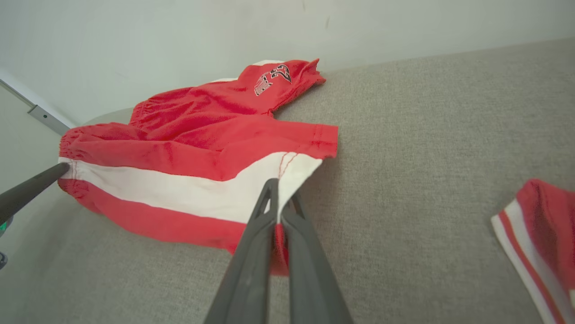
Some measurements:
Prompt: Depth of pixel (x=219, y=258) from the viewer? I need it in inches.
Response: 6.0 inches

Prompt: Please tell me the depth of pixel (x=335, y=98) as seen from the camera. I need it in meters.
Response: 0.223 meters

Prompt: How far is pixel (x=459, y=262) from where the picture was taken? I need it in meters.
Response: 0.110 meters

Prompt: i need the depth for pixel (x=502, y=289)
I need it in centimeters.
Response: 9.8 centimeters

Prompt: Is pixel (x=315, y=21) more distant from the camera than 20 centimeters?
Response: yes

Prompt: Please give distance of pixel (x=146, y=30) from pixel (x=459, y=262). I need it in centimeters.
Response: 62.1 centimeters

